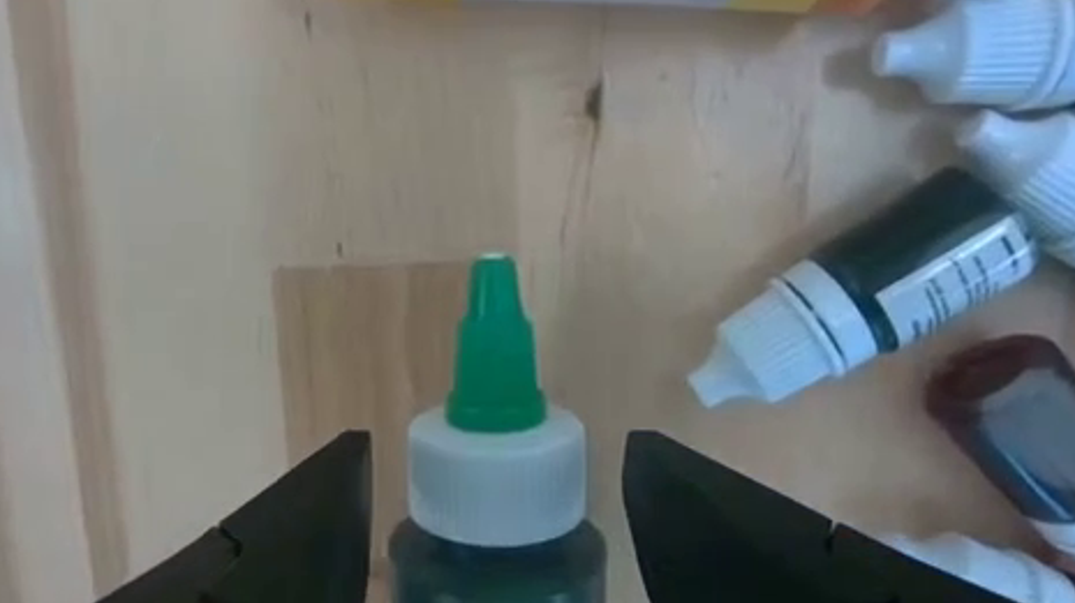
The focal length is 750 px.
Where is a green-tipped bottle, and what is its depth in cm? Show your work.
Location: (495, 546)
Opposite edges: (410, 497), (586, 497)
Size in pixels = 586 - 410 = 176 px
Actual size ≈ 2.6 cm
Depth = focal length * actual size / size in pixels = 750 * 2.6 / 176 = 11.1 cm
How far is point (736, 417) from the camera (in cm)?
12.8
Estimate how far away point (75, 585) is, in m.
0.152
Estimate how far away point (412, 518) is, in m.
0.115
